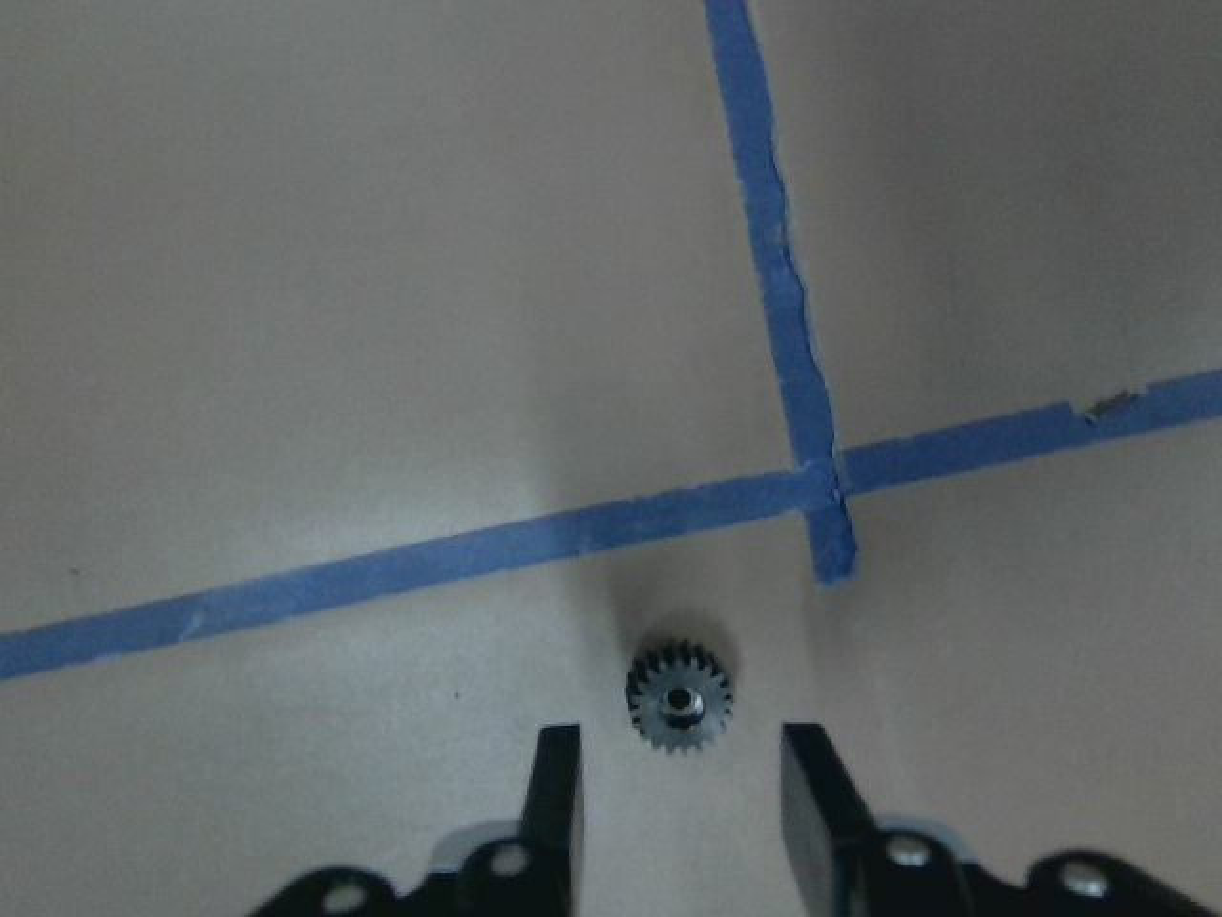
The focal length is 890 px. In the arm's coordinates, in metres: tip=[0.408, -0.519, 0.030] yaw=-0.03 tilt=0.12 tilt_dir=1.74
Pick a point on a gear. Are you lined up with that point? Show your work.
Gear: pixel (680, 698)
Where the gripper would land: (674, 727)
Offset right in the picture ≈ 0.002 m
Offset up in the picture ≈ 0.006 m
Picture right, in the arm's axes = (cos(yaw), sin(yaw)) = (cos(-0.03), sin(-0.03)) = (1.000, -0.030)
Picture up, in the arm's axes = (-sin(yaw), cos(yaw)) = (0.030, 1.000)
Move = offset right × picture right + offset up × picture up = 0.002 × (1.000, -0.030) + 0.006 × (0.030, 1.000) = (0.002, 0.006) m
Goal = tip + move = (0.408, -0.519) + (0.002, 0.006) = (0.410, -0.513) m
Distance to move = √(0.002² + 0.006²) = 0.006 m
Lined up (within 0.02 m)? 0.006 < 0.02, so yes
